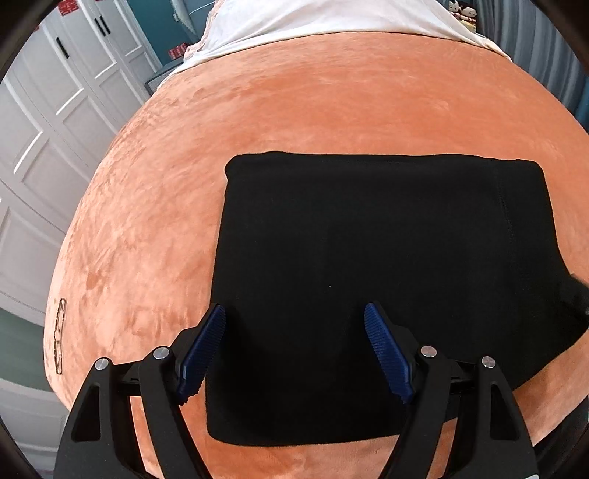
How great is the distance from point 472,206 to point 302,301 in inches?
6.94

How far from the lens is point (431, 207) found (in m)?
0.17

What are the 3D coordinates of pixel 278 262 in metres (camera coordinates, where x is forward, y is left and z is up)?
(0.176, 0.014, -0.011)

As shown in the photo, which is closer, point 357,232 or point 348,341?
point 348,341

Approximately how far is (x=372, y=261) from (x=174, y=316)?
18.3cm

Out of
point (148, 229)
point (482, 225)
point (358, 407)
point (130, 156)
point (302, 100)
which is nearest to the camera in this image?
point (358, 407)

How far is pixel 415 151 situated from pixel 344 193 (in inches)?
4.61

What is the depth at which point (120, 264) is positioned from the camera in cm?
23.8

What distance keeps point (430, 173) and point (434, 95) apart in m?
0.23

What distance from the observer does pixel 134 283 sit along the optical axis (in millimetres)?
218

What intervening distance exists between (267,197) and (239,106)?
267mm

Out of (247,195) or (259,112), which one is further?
(259,112)

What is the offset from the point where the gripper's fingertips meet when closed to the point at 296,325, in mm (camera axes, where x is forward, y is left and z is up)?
(23, 0, -19)

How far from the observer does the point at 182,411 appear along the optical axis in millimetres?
145

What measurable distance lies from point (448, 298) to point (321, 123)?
257 millimetres

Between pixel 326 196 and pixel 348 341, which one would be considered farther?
pixel 326 196

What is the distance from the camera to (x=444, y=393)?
0.05 metres

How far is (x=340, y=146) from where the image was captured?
24.3 centimetres

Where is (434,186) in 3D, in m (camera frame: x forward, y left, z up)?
(0.178, -0.128, 0.057)

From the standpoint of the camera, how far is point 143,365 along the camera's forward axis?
0.06m

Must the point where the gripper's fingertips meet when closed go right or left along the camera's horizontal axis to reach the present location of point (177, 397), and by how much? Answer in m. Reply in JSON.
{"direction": "left", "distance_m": 0.040}

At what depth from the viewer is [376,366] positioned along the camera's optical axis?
0.13 meters

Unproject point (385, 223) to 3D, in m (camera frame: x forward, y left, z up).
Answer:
(0.172, -0.071, 0.020)

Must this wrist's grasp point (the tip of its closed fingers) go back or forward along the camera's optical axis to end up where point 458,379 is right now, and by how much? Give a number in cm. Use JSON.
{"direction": "back", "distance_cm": 7.2}

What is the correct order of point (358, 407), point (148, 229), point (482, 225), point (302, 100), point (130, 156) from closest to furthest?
1. point (358, 407)
2. point (482, 225)
3. point (148, 229)
4. point (302, 100)
5. point (130, 156)

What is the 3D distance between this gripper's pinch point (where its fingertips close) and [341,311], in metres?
0.04

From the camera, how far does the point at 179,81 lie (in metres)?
0.61
